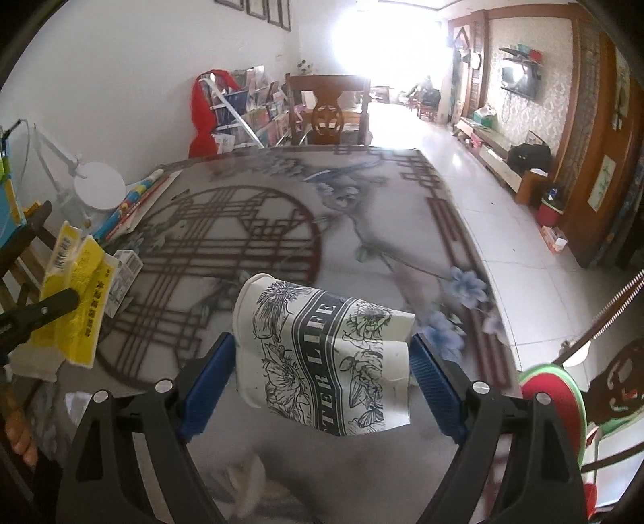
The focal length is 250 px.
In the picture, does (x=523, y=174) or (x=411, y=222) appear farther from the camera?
(x=523, y=174)

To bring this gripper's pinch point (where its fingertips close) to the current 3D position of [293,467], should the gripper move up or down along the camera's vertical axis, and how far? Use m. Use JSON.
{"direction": "down", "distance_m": 0.130}

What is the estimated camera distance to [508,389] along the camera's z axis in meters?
0.184

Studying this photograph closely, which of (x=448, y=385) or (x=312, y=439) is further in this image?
(x=312, y=439)

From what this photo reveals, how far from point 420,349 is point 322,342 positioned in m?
0.042

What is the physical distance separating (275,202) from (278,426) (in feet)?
1.173

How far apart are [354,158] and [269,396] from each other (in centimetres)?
57.0

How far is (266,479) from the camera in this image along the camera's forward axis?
6.04 inches

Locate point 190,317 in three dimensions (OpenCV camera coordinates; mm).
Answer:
(-163, 55, 271)

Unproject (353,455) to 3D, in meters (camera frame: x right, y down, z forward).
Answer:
(0.027, 0.156, 0.168)

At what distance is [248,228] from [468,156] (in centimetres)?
323.4

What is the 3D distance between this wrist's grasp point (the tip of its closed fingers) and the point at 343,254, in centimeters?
21.1

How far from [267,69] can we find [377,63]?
3.025m

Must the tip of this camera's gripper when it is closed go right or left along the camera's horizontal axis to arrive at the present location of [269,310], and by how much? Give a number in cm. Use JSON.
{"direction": "left", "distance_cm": 2.5}

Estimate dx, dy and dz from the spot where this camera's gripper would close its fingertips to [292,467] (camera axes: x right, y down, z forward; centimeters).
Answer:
(-2.6, 13.0, 3.3)

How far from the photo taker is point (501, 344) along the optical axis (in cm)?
22.1

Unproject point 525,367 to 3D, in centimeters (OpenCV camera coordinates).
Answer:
(101.2, 47.2, 85.2)

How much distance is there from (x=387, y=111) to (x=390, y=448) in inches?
198.13

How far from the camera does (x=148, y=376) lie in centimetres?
21.6

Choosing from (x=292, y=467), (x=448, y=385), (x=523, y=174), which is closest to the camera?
(x=448, y=385)

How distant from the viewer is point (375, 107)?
396.4 cm

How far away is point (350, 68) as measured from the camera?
264.2 centimetres

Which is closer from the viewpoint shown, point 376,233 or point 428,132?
point 376,233

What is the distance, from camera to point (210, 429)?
7.22 inches

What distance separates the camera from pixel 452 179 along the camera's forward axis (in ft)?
6.738

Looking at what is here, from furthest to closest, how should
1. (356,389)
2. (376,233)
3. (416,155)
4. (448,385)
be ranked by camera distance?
(416,155) → (376,233) → (356,389) → (448,385)

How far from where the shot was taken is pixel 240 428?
0.186 metres
